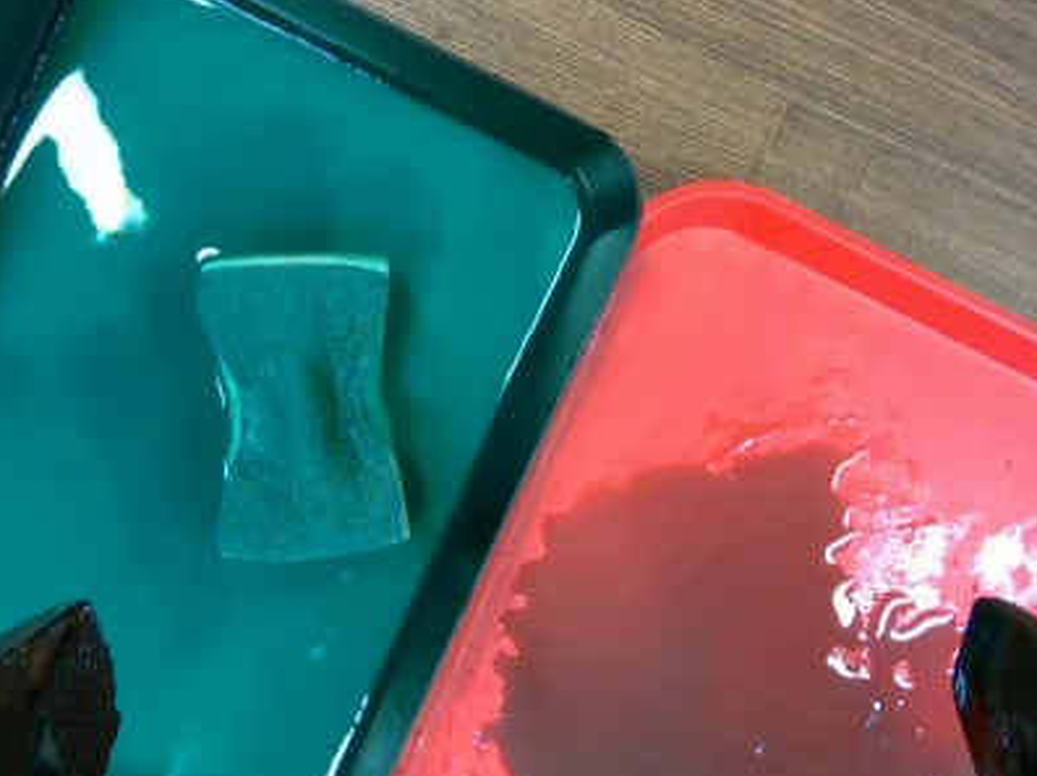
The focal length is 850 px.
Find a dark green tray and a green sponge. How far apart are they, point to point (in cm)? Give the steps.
Dark green tray: at (317, 137), depth ≈ 26.6 cm
Green sponge: at (288, 307), depth ≈ 24.9 cm
Gap across the image ≈ 5.4 cm
Depth gap = 26.6 - 24.9 = 1.7 cm
Straight-line distance = sqrt(gap across the image^2 + depth gap^2) = sqrt(5.4^2 + 1.7^2) = 5.7 cm
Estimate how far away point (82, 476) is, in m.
0.261
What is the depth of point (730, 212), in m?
0.285
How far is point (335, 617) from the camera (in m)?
0.280
